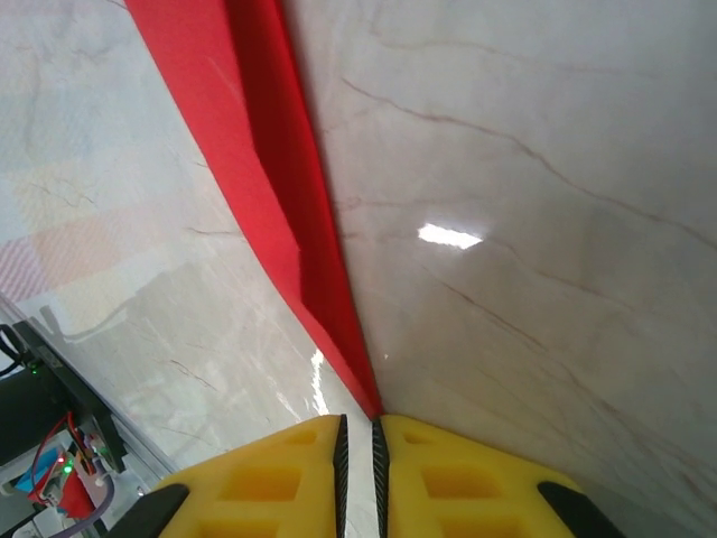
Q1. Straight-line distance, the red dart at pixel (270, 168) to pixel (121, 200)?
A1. 8.2 cm.

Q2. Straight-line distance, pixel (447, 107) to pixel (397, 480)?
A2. 5.3 cm.

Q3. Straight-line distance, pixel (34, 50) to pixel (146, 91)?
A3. 6.7 cm.

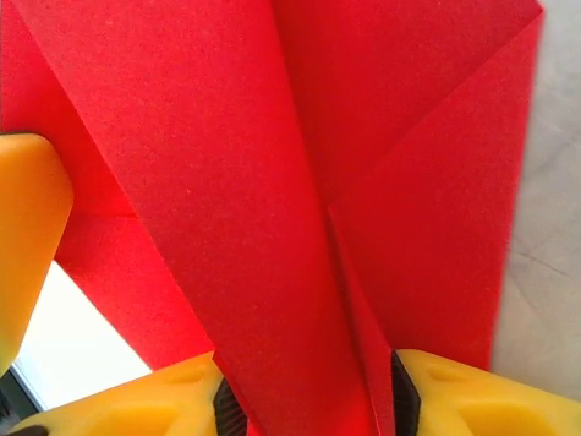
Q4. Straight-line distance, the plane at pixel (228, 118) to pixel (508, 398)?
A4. 6.0 cm.

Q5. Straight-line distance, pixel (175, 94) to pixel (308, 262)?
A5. 3.8 cm.

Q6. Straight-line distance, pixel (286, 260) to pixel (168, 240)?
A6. 2.3 cm.

